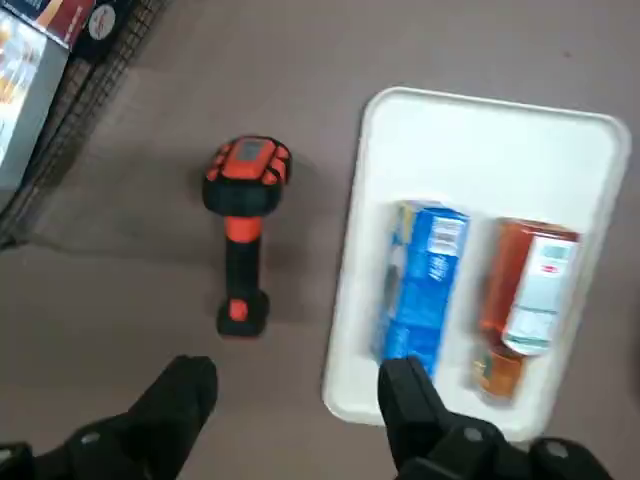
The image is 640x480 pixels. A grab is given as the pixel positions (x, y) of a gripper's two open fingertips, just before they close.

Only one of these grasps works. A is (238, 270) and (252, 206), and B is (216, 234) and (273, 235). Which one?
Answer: B

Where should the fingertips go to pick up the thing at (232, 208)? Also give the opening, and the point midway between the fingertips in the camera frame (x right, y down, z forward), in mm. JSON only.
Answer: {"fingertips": [[218, 239], [275, 238]], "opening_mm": 54, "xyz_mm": [-71, -5, 361]}

